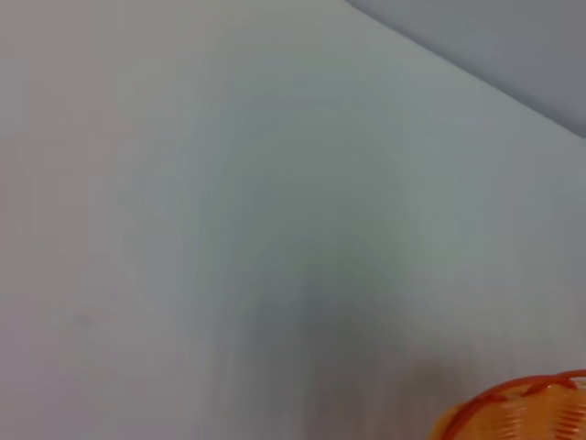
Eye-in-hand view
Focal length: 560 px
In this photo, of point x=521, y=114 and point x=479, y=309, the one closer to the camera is point x=479, y=309.
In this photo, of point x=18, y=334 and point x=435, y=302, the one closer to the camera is point x=18, y=334.
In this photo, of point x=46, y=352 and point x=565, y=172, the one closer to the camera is point x=46, y=352.
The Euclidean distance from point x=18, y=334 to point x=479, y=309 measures 10.0 inches.
